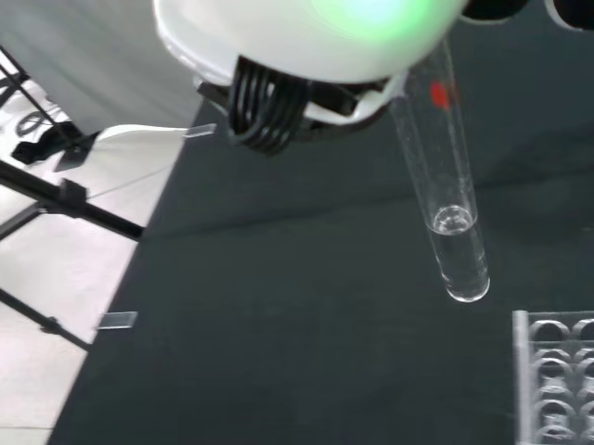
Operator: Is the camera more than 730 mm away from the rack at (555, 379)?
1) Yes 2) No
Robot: 2
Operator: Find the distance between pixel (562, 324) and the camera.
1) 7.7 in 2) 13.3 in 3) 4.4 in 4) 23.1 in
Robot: 2
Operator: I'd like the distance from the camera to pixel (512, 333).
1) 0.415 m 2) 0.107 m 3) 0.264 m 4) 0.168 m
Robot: 1
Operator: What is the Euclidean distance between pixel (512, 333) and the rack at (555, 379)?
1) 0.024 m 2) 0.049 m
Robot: 2
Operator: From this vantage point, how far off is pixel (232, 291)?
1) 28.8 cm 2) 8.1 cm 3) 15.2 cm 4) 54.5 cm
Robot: 4
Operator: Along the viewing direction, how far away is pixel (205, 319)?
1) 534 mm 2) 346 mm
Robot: 1
